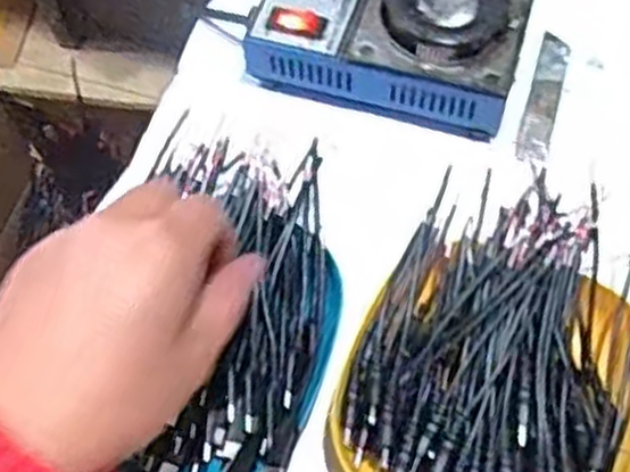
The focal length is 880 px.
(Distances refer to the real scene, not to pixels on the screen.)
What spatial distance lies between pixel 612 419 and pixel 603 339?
38mm

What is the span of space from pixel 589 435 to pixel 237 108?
0.234 meters

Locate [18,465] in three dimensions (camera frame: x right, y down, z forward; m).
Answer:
(-0.090, 0.070, 0.275)

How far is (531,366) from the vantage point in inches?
15.45

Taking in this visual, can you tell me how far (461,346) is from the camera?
399mm

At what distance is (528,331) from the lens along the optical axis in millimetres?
398

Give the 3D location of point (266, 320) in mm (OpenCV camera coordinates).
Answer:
(-22, 39, 410)

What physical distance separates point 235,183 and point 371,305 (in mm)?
90

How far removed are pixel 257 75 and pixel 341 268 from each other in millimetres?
134

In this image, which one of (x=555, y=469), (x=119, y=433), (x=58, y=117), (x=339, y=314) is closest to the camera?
(x=119, y=433)

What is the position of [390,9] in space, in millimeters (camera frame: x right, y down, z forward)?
(41, -124, 478)

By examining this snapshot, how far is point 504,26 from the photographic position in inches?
18.65

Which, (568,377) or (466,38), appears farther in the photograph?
(466,38)

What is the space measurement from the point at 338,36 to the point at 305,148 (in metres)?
0.076

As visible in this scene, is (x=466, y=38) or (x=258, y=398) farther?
(x=466, y=38)

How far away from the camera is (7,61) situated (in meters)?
1.210

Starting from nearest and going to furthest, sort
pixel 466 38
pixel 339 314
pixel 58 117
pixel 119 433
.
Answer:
pixel 119 433 < pixel 339 314 < pixel 466 38 < pixel 58 117

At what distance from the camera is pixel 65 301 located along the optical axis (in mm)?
302

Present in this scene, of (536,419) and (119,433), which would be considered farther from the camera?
(536,419)

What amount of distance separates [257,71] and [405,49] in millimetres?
83

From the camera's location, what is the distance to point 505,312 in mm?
402

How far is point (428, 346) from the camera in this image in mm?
403

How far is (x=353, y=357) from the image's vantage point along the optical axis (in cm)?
40.6
